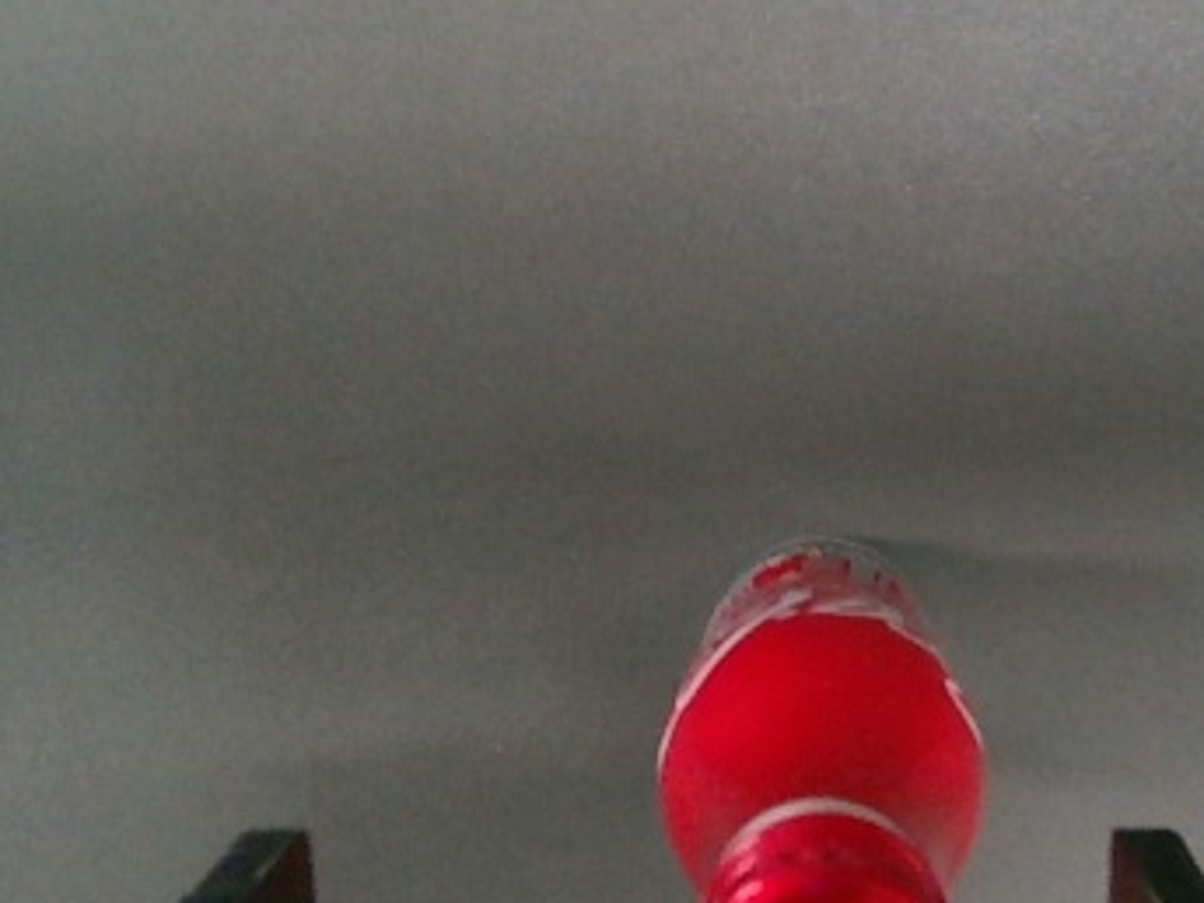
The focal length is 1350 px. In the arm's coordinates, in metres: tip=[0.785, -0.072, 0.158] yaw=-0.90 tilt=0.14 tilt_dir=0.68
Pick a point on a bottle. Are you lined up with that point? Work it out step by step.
Bottle: at (824, 754)
Where the gripper would land: (697, 853)
Error right in the picture ≈ 0.015 m
Error up in the picture ≈ 0.007 m
Picture right, in the arm's axes = (cos(yaw), sin(yaw)) = (cos(-0.90), sin(-0.90)) = (0.622, -0.783)
Picture up, in the arm's axes = (-sin(yaw), cos(yaw)) = (0.783, 0.622)
Move = error right × picture right + error up × picture up = 0.015 × (0.622, -0.783) + 0.007 × (0.783, 0.622) = (0.015, -0.007) m
Goal = tip + move = (0.785, -0.072) + (0.015, -0.007) = (0.800, -0.079) m
Distance to move = √(0.015² + (-0.007)²) = 0.017 m
Lined up (within 0.02 m)? 0.017 < 0.02, so yes
